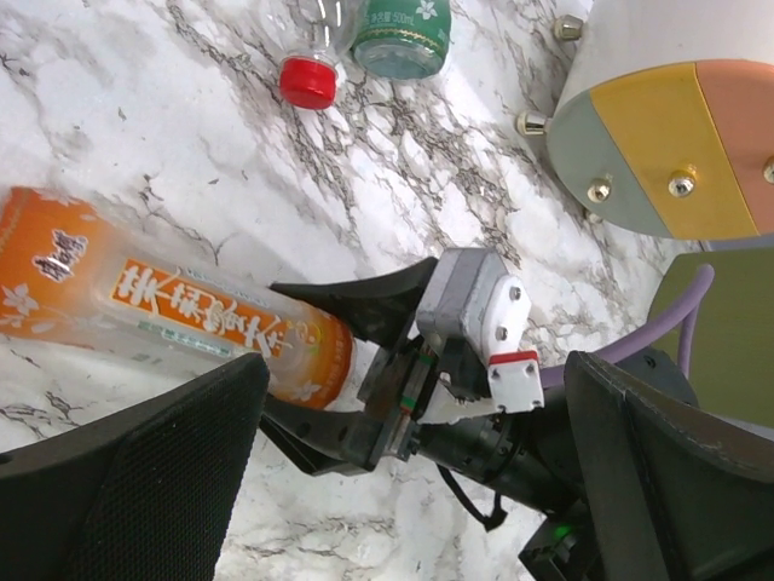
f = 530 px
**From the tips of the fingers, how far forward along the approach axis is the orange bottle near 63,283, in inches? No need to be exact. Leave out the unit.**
2

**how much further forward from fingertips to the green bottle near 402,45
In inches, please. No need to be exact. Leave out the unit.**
10

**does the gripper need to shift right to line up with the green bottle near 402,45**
no

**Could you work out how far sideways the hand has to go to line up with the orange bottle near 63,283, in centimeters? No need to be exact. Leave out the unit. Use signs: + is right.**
-14

